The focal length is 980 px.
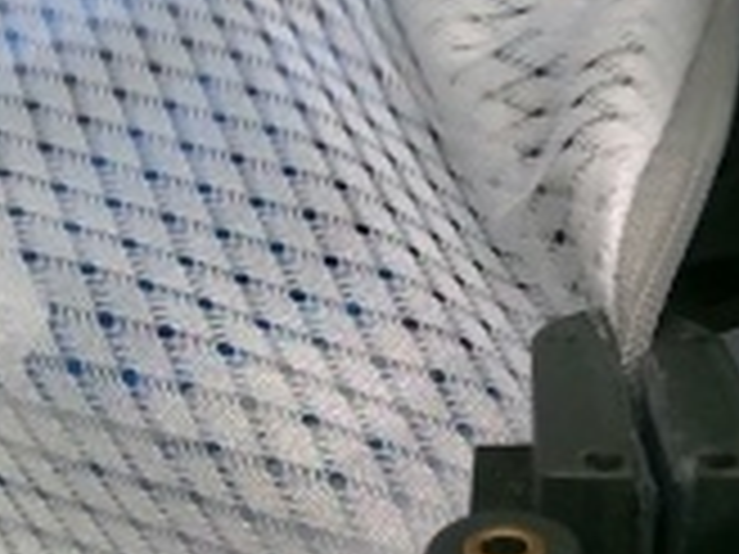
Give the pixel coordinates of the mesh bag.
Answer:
[123, 249]

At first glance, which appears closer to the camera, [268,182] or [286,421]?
[286,421]

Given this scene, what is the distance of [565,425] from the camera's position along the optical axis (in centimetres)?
8.3

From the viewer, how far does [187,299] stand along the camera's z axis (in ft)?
0.585

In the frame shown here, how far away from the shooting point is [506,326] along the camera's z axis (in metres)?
0.160

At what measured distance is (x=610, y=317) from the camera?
4.24 inches

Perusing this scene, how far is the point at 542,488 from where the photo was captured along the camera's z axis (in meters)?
0.076

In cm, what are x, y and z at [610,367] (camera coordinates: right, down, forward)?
(2.4, 0.9, 9.4)

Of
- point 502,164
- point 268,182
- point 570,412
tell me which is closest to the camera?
point 570,412

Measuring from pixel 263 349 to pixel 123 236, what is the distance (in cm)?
3.7

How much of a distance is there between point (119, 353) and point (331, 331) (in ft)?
0.120

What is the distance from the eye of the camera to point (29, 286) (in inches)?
7.24

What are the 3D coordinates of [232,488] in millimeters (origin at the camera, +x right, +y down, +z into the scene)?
(-22, 35, 162)

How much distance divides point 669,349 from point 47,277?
12.3 centimetres

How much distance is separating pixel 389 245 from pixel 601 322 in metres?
0.071

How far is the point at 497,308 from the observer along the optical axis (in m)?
0.162

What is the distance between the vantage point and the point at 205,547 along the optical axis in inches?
6.25

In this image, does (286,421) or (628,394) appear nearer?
(628,394)
